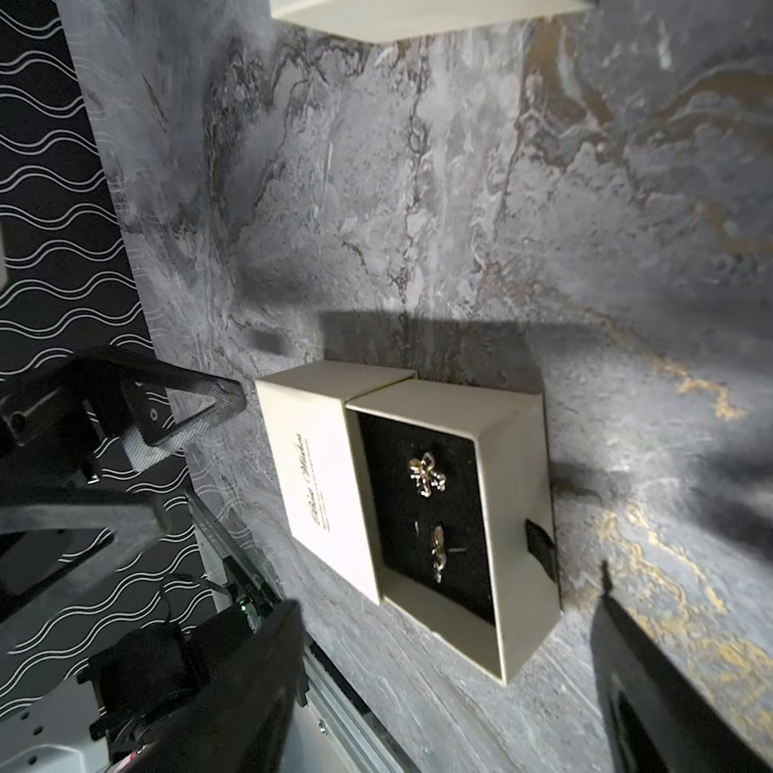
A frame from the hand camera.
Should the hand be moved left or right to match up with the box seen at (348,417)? Pretty sure it's left.
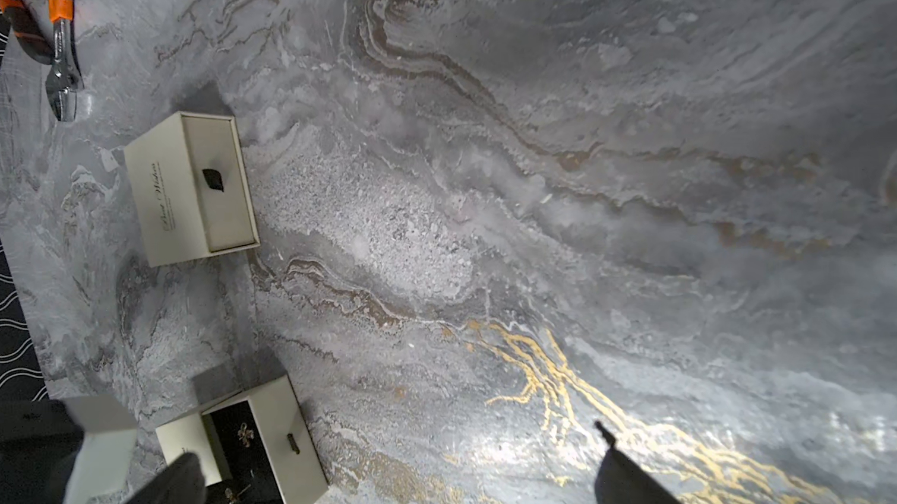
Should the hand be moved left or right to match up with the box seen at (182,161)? Pretty sure it's left.
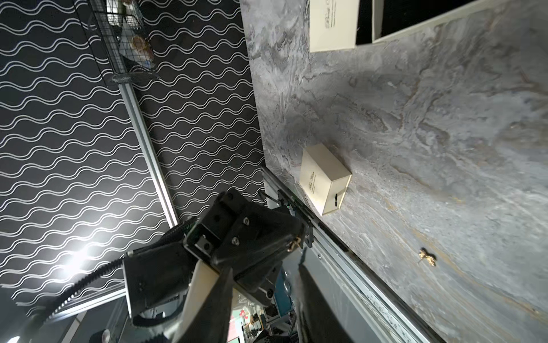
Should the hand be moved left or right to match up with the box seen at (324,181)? Pretty sure it's right.
